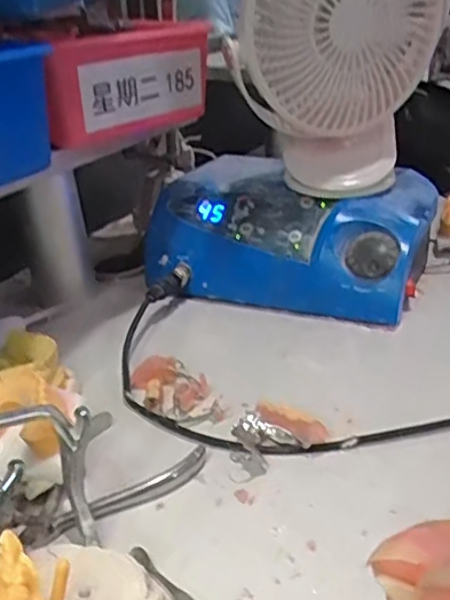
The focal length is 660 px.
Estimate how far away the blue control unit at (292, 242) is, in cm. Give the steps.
Edge pixels: (152, 212), (428, 254)
Physical size ≈ 24.8 cm
Size in the image = √((428 - 152)² + (254 - 212)²) = 279 px
Depth = focal length · physical size / size in the image = 660 · 24.8 / 279 = 58.7 cm
